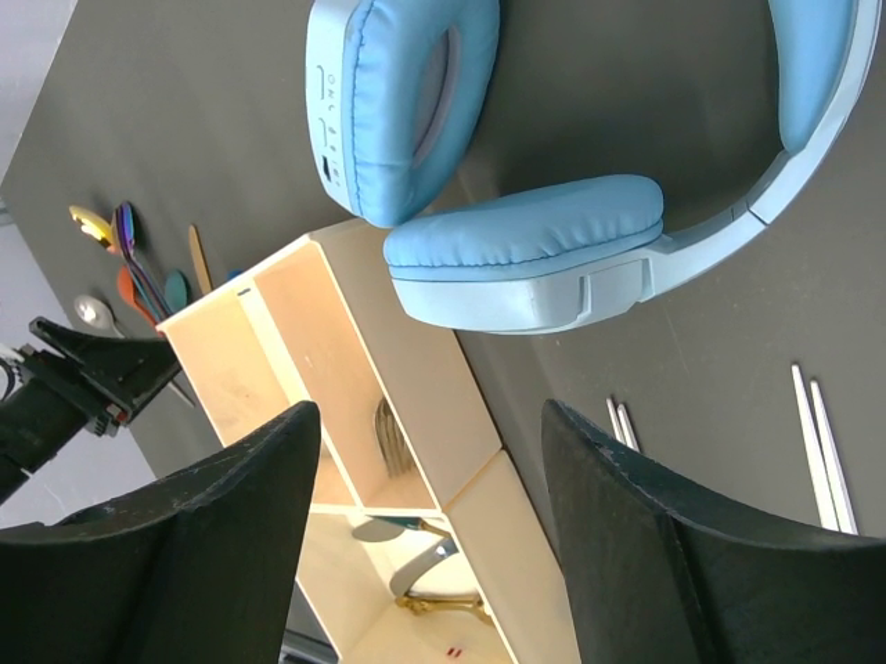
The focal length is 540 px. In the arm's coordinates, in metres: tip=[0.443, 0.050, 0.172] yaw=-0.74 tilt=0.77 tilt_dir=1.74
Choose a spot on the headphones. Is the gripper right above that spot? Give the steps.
Headphones: pixel (526, 256)
Where the gripper would land: (537, 334)
Error right in the picture ≈ -0.004 m
Error up in the picture ≈ 0.029 m
Picture right, in the arm's axes = (cos(yaw), sin(yaw)) = (cos(-0.74), sin(-0.74)) = (0.738, -0.674)
Picture up, in the arm's axes = (-sin(yaw), cos(yaw)) = (0.674, 0.738)
Move = error right × picture right + error up × picture up = -0.004 × (0.738, -0.674) + 0.029 × (0.674, 0.738) = (0.017, 0.024) m
Goal = tip + move = (0.443, 0.050) + (0.017, 0.024) = (0.460, 0.074) m
Distance to move = √(0.017² + 0.024²) = 0.029 m
Lined up (within 0.02 m)? 0.029 ≥ 0.02, so no
